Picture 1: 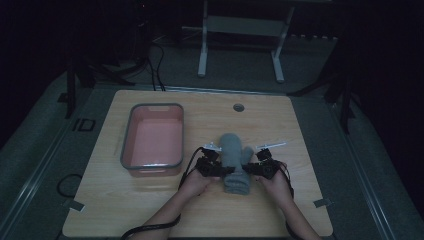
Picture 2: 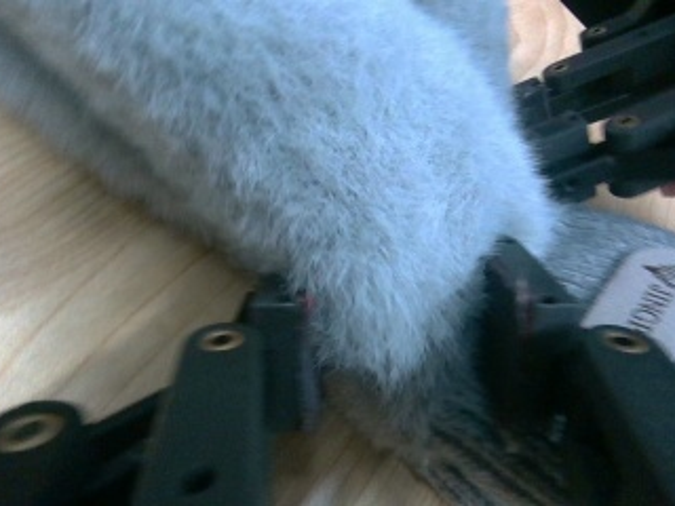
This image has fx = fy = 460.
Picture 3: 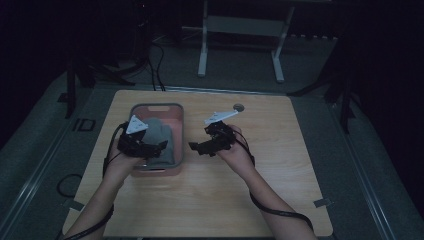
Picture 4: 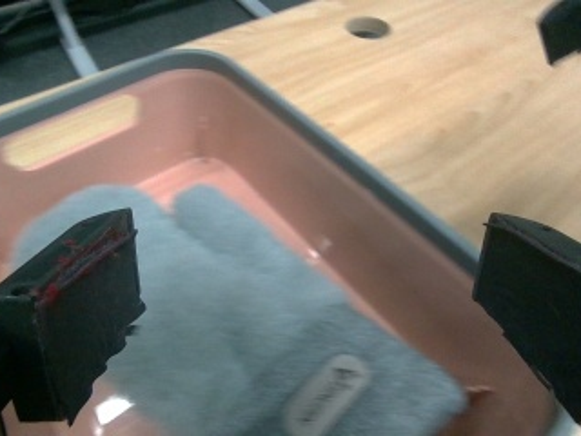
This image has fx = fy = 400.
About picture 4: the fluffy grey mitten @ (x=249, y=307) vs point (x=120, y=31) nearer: fluffy grey mitten @ (x=249, y=307)
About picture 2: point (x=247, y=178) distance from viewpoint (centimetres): 7.8
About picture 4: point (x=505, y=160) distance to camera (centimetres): 32.5
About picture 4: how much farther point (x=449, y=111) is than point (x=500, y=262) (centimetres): 27.4
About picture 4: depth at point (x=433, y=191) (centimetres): 30.3
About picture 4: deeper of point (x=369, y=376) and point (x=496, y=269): point (x=369, y=376)
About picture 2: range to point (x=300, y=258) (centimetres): 7.9
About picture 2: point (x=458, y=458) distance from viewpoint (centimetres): 8.0
